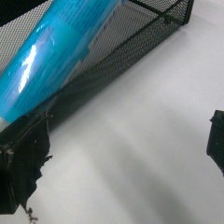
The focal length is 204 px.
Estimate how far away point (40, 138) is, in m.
0.082
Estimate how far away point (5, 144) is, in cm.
6.5
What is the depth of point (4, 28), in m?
0.337
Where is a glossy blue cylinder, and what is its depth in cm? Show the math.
Location: (50, 56)
Opposite edges: (24, 41), (69, 73)
Apparent size = √((69 − 24)² + (73 − 41)²) = 55 px
Actual size ≈ 5.1 cm
Depth = focal length × actual size ÷ apparent size = 204 × 5.1 ÷ 55 = 18.9 cm
